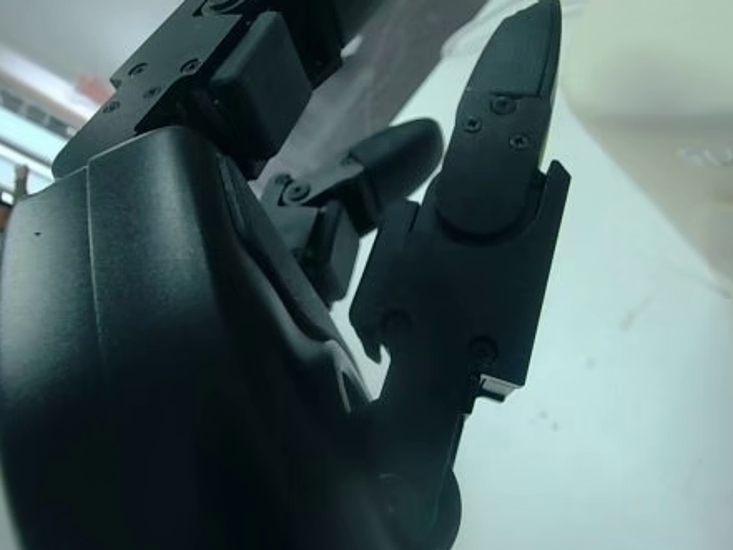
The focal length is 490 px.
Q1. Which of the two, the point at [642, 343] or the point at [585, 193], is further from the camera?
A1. the point at [585, 193]

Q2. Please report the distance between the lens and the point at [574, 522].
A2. around 239 mm

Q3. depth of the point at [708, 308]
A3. around 229 mm

